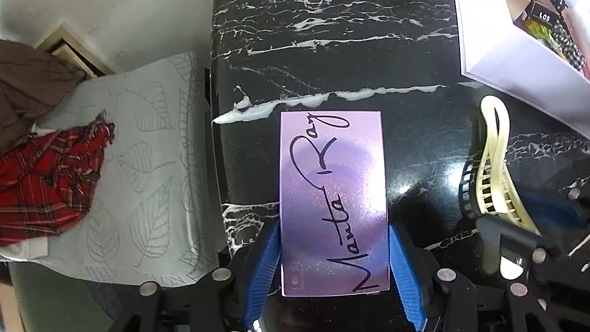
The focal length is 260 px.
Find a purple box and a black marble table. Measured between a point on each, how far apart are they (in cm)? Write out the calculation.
Purple box: pixel (333, 202), depth ≈ 11.4 cm
Black marble table: pixel (332, 14), depth ≈ 15.8 cm
Gap across the image ≈ 11.9 cm
Depth gap = 15.8 - 11.4 = 4.4 cm
Distance = √(gap across the image² + depth gap²) = √(11.9² + 4.4²) = 12.7 cm
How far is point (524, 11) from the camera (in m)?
0.144
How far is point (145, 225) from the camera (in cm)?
37.0
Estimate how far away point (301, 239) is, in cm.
10.9
